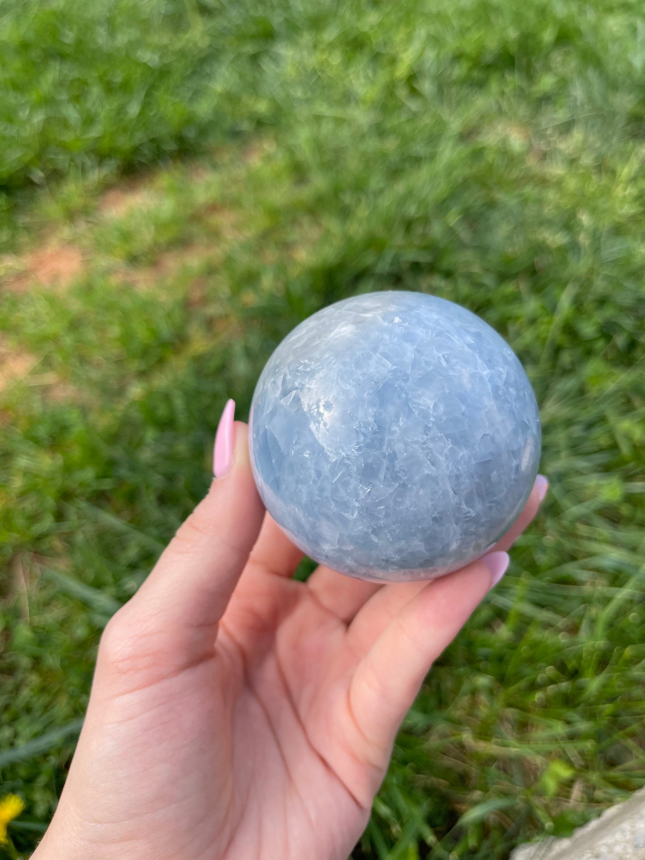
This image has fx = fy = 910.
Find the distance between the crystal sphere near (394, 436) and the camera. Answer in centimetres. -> 21.5 cm
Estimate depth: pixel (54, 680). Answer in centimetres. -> 31.0 cm
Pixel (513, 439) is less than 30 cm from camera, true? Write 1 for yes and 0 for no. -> 1
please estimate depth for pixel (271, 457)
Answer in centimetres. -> 23.0 cm
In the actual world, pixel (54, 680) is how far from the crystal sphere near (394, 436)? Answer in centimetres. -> 16.6 cm
